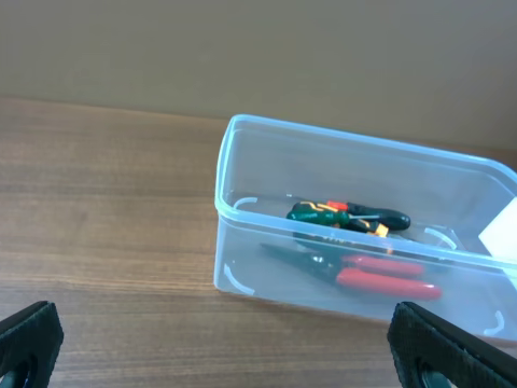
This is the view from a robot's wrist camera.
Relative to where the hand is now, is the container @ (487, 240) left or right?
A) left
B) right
B
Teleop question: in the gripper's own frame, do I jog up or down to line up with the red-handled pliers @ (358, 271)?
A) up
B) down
B
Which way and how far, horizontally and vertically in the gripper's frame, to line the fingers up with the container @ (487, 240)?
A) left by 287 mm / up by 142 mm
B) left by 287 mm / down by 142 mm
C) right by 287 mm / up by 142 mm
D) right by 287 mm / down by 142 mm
D
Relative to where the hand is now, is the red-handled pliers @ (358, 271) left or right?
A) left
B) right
B
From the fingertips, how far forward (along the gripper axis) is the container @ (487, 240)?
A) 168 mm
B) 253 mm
B
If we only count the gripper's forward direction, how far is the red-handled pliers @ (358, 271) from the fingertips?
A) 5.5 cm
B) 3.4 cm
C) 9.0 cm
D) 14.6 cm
D
